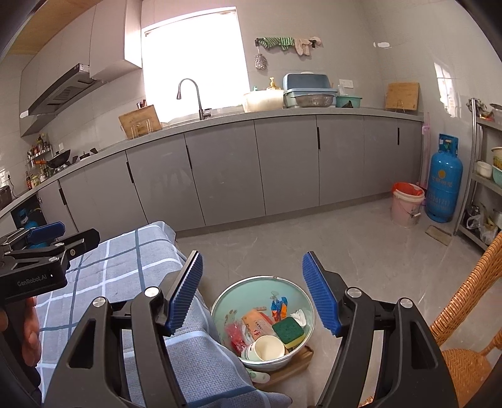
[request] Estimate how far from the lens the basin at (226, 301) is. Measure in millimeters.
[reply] approx. 409 millimeters
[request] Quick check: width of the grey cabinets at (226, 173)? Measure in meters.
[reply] approx. 0.416 meters
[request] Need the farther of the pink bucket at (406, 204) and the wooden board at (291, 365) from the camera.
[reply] the pink bucket
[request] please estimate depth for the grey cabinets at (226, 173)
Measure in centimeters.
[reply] approx. 118.7 centimeters
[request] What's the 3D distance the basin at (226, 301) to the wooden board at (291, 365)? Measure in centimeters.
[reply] approx. 27.8 centimeters
